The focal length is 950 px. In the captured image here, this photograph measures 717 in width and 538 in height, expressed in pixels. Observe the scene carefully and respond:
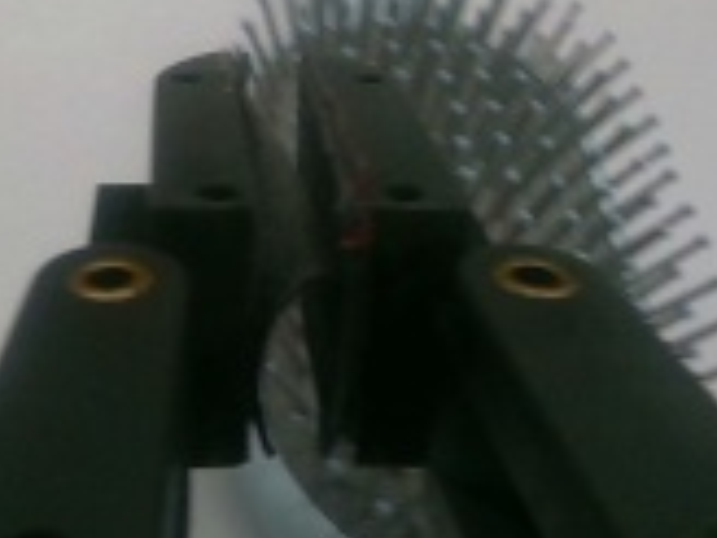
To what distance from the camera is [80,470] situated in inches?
2.32

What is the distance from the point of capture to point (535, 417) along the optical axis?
6.9 cm

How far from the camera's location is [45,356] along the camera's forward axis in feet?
0.225

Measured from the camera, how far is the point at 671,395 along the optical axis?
7.2 cm

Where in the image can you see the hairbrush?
(513, 85)

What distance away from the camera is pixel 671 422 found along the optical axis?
0.227 feet

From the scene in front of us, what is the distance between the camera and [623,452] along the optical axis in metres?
0.066

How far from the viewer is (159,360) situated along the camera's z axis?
0.230ft
